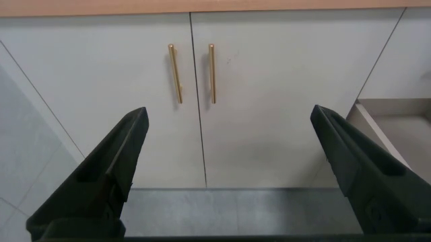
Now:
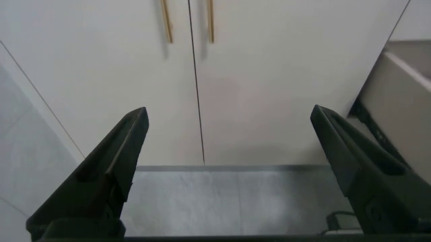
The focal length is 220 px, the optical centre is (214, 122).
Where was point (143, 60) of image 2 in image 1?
[157, 113]
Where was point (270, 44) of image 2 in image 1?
[261, 102]
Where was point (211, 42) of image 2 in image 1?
[214, 101]
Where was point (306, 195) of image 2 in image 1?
[296, 213]
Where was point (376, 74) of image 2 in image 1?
[352, 120]
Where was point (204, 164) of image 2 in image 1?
[206, 186]
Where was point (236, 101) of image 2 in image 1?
[234, 141]
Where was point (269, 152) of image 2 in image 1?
[263, 178]
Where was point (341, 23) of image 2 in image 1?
[318, 88]
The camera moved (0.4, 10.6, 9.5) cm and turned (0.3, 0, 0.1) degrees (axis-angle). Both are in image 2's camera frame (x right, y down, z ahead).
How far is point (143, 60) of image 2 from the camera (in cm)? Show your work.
In image 1: (157, 113)
Lens distortion: small
Corrected for the turn = (157, 113) rotated by (-0.3, 0, -0.1) degrees = (157, 114)
Disparity in y = 114 − 60 = 54 px
Pixels from centre = 114 − 122 = -8 px
Depth = (focal length × move down − pixels from centre × move ahead) ÷ disparity = (220 × 10.6 − (-8) × 9.5) ÷ 54 = (2332 − (-76)) ÷ 54 = 2408 ÷ 54 = 44.6 cm
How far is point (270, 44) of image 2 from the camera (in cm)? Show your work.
In image 1: (261, 102)
Lens distortion: small
Corrected for the turn = (261, 102) rotated by (-0.3, 0, -0.1) degrees = (261, 103)
Disparity in y = 103 − 44 = 59 px
Pixels from centre = 103 − 122 = -19 px
Depth = (focal length × move down − pixels from centre × move ahead) ÷ disparity = (220 × 10.6 − (-19) × 9.5) ÷ 59 = (2332 − (-180.5)) ÷ 59 = 2512.5 ÷ 59 = 42.6 cm
